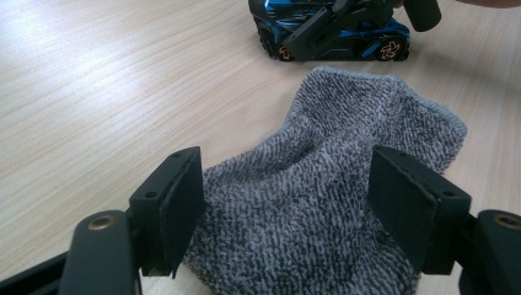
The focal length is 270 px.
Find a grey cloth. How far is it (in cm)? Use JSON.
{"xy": [291, 237], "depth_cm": 9.8}
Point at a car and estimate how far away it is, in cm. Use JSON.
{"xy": [310, 30], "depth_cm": 20.6}
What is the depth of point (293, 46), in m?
0.21
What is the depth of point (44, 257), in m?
0.12
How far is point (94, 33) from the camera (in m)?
0.23
